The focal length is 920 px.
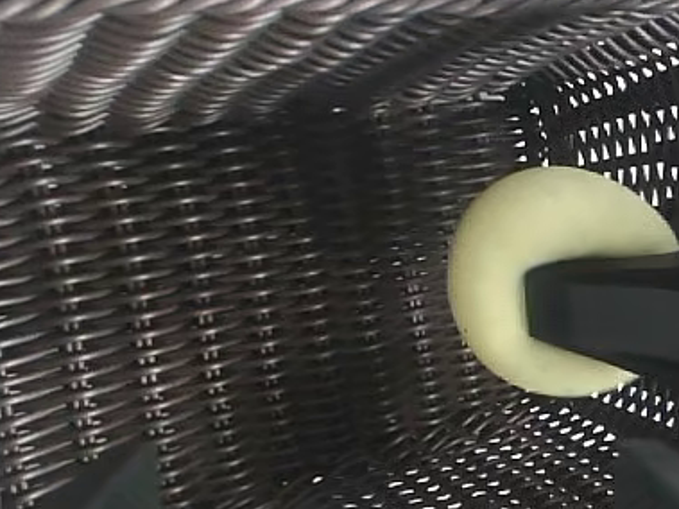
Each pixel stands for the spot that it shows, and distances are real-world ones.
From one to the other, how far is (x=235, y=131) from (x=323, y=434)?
0.336 feet

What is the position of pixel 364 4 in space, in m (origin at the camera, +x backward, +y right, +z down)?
(-0.207, 0.006, -0.055)

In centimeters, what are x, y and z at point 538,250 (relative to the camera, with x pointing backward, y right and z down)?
(-25.9, 5.6, -0.1)

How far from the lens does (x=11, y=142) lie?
9.90 inches

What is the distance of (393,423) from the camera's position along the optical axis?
1.053 ft

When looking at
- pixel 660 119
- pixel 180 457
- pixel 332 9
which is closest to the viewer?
pixel 180 457

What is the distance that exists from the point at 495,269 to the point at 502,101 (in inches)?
3.98

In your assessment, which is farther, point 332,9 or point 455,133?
point 455,133

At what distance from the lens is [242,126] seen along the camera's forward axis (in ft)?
0.938

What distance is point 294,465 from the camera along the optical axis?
0.983 feet

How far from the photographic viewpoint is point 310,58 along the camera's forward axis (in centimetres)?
23.9

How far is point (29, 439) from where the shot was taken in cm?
25.6

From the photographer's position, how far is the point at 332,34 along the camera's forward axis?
0.734 ft

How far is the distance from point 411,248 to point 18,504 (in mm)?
148

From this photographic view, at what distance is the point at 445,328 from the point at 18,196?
0.499ft

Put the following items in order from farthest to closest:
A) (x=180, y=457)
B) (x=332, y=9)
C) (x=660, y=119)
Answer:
(x=660, y=119), (x=332, y=9), (x=180, y=457)

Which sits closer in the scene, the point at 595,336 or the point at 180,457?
the point at 180,457

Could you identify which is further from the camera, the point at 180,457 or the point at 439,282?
the point at 439,282

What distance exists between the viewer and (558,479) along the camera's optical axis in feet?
1.001

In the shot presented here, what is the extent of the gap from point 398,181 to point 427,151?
16 mm

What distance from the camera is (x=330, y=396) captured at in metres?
0.306

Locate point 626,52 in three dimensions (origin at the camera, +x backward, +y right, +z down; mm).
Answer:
(-314, 98, -69)

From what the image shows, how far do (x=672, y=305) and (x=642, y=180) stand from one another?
0.109m
